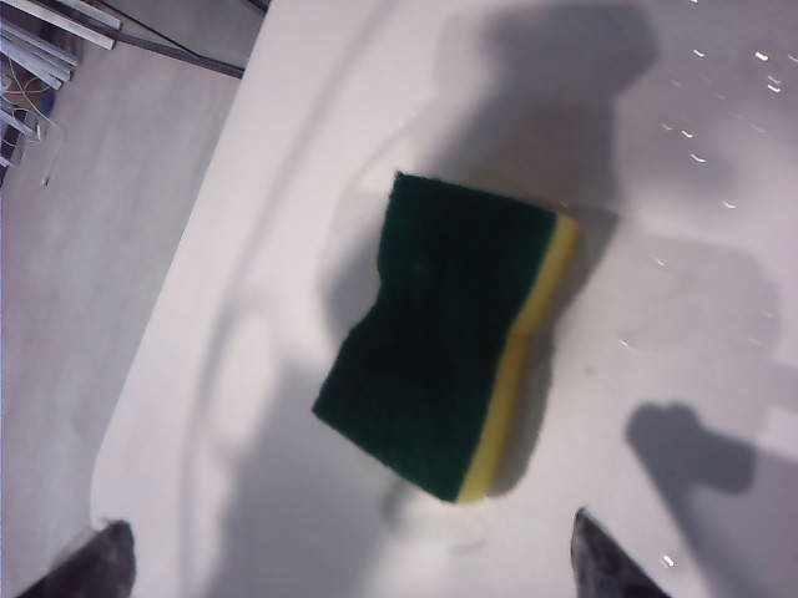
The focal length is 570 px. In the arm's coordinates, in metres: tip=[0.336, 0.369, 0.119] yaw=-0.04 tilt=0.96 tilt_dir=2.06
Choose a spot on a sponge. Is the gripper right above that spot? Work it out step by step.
Sponge: at (444, 332)
Where the gripper would land: (586, 482)
Gap right in the image ≈ -0.040 m
Gap up in the image ≈ 0.049 m
Image right, in the arm's axes = (cos(yaw), sin(yaw)) = (cos(-0.04), sin(-0.04)) = (0.999, -0.040)
Image up, in the arm's axes = (-sin(yaw), cos(yaw)) = (0.040, 0.999)
Move = gap right × image right + gap up × image up = -0.040 × (0.999, -0.040) + 0.049 × (0.040, 0.999) = (-0.038, 0.051) m
New position = tip + move = (0.336, 0.369) + (-0.038, 0.051) = (0.298, 0.420) m
Length of the move = √((-0.038)² + 0.051²) = 0.064 m
Lined up (within 0.02 m)? 0.064 ≥ 0.02, so no
